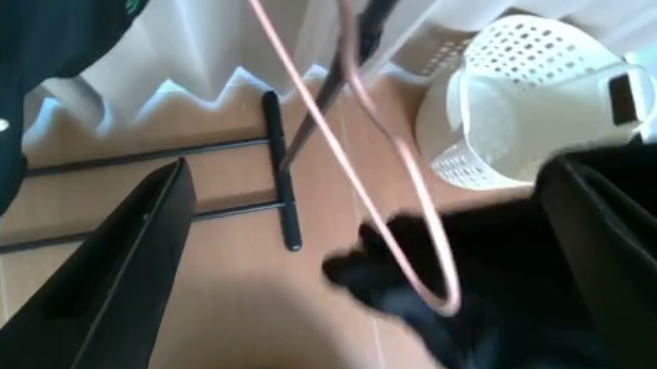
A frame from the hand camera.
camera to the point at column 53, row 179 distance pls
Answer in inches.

About 43.4 inches.

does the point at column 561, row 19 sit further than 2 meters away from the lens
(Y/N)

N.

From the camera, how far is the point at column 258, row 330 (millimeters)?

About 1151 millimeters.

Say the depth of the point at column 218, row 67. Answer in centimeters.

About 102.1 centimeters.

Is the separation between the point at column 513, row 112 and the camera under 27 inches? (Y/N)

N.

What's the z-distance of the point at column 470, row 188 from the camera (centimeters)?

About 124.0 centimeters.

